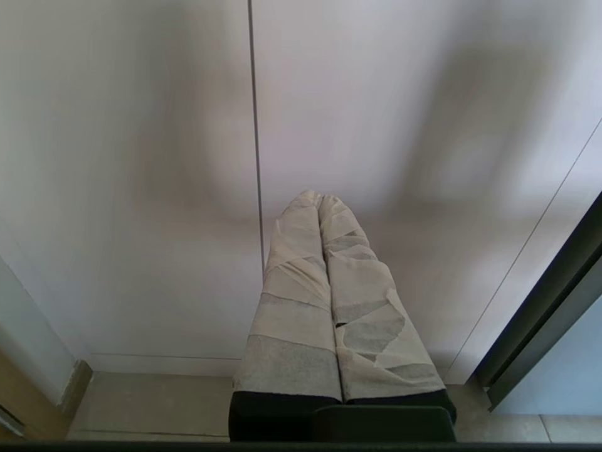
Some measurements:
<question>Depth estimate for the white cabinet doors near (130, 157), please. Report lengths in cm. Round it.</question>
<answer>57cm.</answer>
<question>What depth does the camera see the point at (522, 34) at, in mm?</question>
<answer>475mm.</answer>
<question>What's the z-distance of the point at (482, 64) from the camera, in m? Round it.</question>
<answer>0.50m.</answer>
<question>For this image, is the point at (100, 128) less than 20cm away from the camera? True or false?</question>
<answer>False.</answer>
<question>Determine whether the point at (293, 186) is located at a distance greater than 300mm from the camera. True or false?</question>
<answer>True.</answer>
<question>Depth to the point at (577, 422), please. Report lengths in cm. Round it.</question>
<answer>108cm.</answer>
